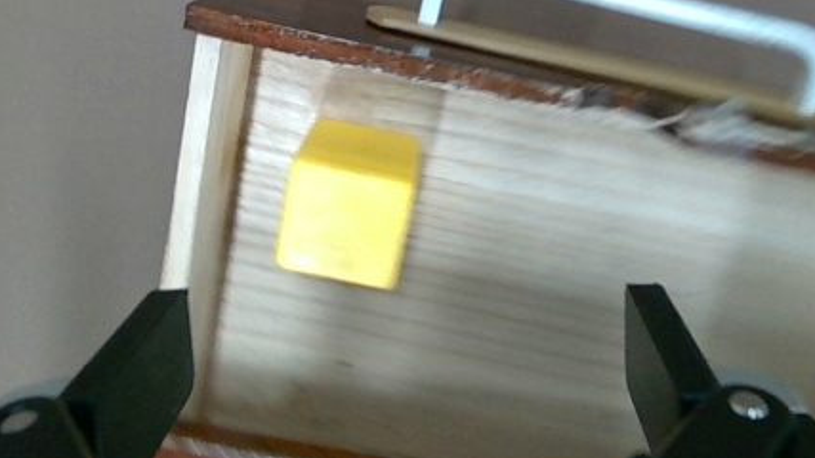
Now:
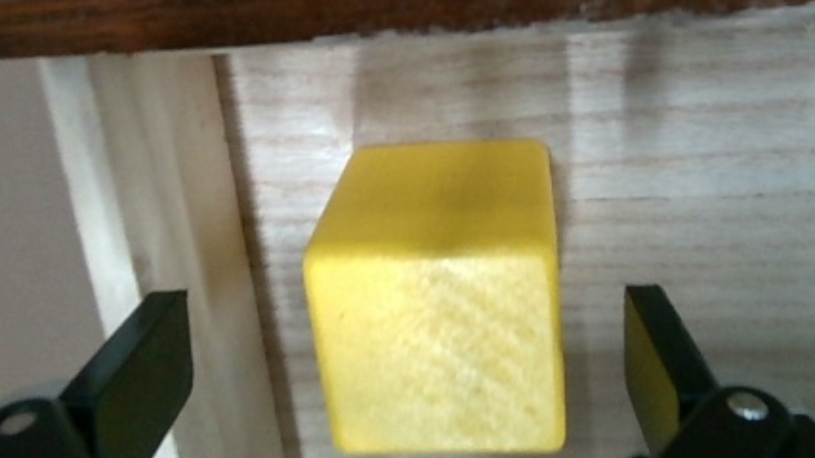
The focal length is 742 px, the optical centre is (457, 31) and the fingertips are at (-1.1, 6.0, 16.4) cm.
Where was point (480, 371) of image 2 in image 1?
[361, 238]
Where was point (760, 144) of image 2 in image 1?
[530, 170]
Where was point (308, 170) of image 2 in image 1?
[286, 122]
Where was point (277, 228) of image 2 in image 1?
[257, 150]
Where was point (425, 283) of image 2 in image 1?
[350, 188]
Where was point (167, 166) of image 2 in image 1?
[225, 100]
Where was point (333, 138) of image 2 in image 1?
[306, 108]
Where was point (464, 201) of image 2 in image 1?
[375, 156]
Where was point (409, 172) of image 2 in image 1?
[346, 136]
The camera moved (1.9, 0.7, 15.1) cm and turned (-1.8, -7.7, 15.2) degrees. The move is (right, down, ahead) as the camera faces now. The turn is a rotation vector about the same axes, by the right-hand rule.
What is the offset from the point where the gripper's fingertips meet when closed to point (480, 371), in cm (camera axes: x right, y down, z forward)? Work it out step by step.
Same point in image 1: (361, 238)
Lens distortion: small
Without the rotation = (361, 238) rotated by (1.8, 7.7, -15.2) degrees = (514, 217)
Shift in y = 217 - 371 = -154 px
Pixels from centre = 217 - 31 = 186 px
Depth = (focal length * move down - pixels from centre * move ahead) / shift = (742 * 0.7 - 186 * 15.1) / (-154) = (519.4 - 2808.6) / (-154) = -2289.2 / (-154) = 14.9 cm
Right of the camera = (x - centre x) * depth / focal length = (480 - 457) * 14.9 / 742 = 0.5 cm
Down from the camera = (y - centre y) * depth / focal length = (371 - 31) * 14.9 / 742 = 6.8 cm
From the fingertips = (right, down, depth) - fingertips = (0.5, 6.8, 14.9) - (-1.1, 6.0, 16.4) = (1.6, 0.8, -1.5) cm
Would the fingertips close on that exact spot? yes
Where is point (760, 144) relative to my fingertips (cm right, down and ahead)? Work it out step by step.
Same point in image 1: (530, 170)
Lens distortion: small
Without the rotation = (530, 170) rotated by (1.8, 7.7, -15.2) degrees = (663, 112)
Shift in x = 663 - 760 = -97 px
Pixels from centre = 663 - 457 = 206 px
Depth = (focal length * move right - pixels from centre * move ahead) / shift = (742 * 1.9 - 206 * 15.1) / (-97) = (1409.8 - 3110.6) / (-97) = -1700.8 / (-97) = 17.5 cm
Right of the camera = (x - centre x) * depth / focal length = (760 - 457) * 17.5 / 742 = 7.1 cm
Down from the camera = (y - centre y) * depth / focal length = (144 - 31) * 17.5 / 742 = 2.7 cm
From the fingertips = (right, down, depth) - fingertips = (7.1, 2.7, 17.5) - (-1.1, 6.0, 16.4) = (8.2, -3.3, 1.1) cm
Would the fingertips close on that exact spot? no
